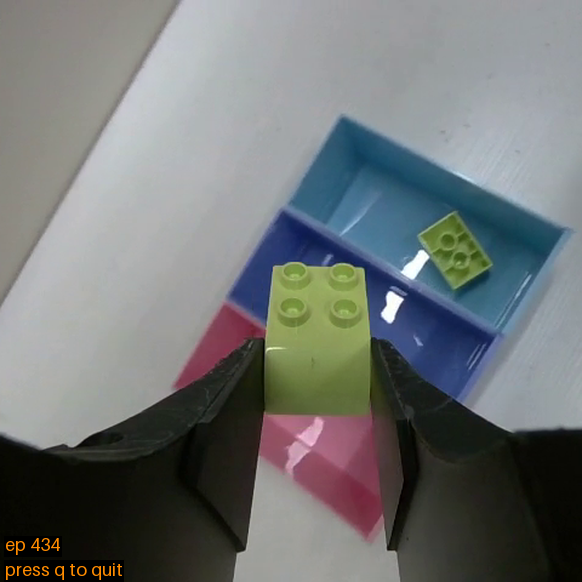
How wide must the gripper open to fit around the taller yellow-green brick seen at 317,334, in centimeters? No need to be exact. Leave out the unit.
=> 3
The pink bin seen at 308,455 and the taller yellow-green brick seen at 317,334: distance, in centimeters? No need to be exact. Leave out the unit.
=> 24
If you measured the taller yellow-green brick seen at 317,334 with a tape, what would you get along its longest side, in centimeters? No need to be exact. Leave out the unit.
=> 5
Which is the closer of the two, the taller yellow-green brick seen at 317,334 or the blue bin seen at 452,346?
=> taller yellow-green brick
